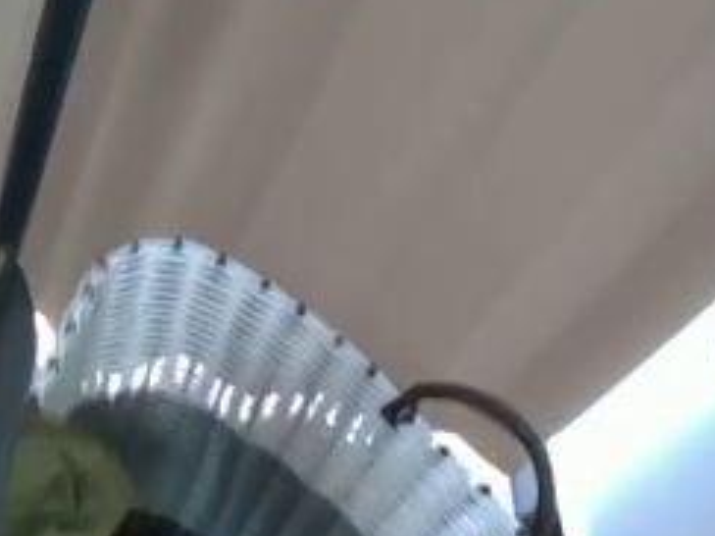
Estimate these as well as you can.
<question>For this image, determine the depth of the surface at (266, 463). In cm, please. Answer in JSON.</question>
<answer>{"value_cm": 68.3}</answer>
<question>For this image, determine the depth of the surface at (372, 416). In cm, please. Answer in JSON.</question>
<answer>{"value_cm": 60.7}</answer>
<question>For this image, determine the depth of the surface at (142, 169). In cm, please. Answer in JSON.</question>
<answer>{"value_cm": 86.7}</answer>
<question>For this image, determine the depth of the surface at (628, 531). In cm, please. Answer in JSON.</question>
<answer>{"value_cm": 100.9}</answer>
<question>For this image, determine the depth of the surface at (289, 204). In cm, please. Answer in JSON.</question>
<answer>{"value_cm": 92.6}</answer>
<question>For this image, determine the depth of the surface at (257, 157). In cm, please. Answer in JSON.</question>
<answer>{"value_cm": 87.6}</answer>
